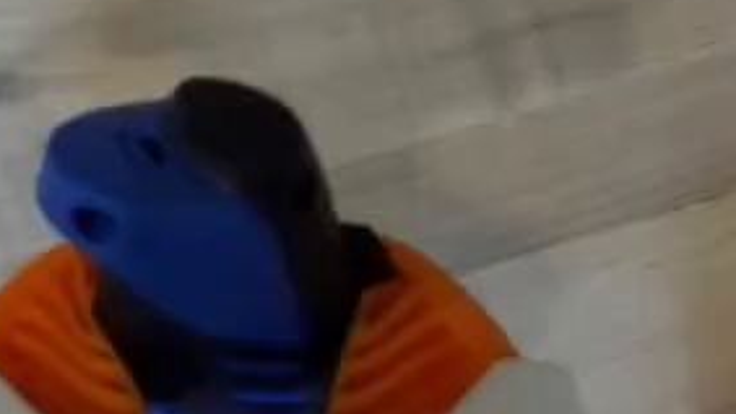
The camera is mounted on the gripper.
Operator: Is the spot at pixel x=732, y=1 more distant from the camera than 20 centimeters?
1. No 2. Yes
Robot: 2
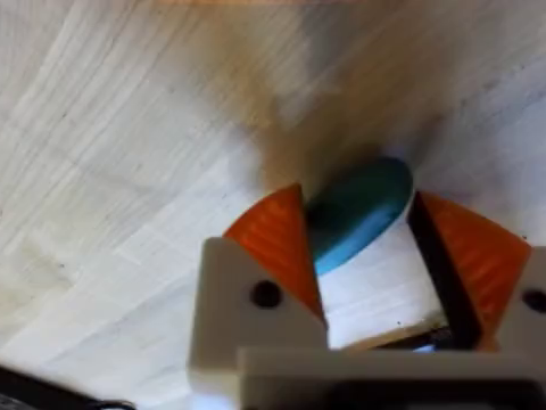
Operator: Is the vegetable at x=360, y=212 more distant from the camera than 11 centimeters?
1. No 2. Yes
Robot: 2
